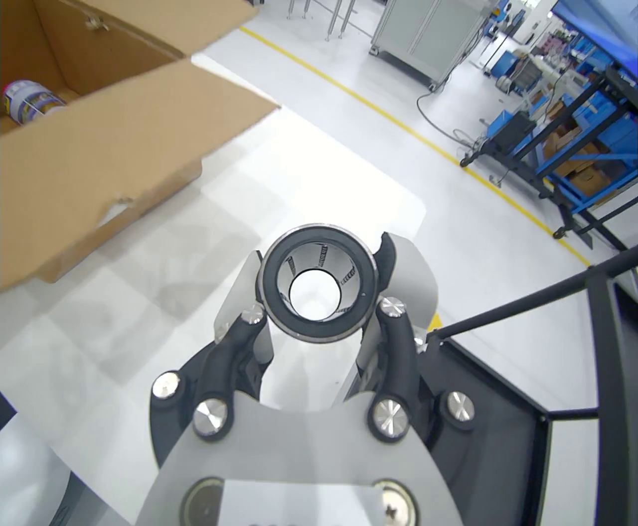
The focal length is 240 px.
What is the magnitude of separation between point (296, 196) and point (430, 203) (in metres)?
1.500

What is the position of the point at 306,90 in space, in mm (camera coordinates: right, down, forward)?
(6, -1389, 1900)

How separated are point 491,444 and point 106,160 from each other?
32.16 inches

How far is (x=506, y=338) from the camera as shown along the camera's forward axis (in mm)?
1211

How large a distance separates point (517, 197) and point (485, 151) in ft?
1.689

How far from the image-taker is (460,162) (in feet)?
6.404

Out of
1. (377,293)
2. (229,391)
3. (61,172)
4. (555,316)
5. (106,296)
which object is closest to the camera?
(229,391)

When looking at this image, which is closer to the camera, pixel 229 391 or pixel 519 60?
pixel 229 391

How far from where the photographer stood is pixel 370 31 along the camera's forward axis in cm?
314.8

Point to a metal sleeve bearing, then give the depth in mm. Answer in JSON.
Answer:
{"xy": [319, 284], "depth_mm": 332}

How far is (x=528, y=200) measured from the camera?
6.598 ft

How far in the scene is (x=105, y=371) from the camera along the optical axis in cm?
23.1

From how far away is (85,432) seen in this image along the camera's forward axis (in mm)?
205

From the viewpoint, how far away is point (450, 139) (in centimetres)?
214.9

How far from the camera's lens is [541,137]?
1.721 meters

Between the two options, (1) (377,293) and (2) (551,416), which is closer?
(1) (377,293)

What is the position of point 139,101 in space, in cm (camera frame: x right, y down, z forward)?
(-13.3, -12.6, 18.3)

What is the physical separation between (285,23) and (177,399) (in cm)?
368.0
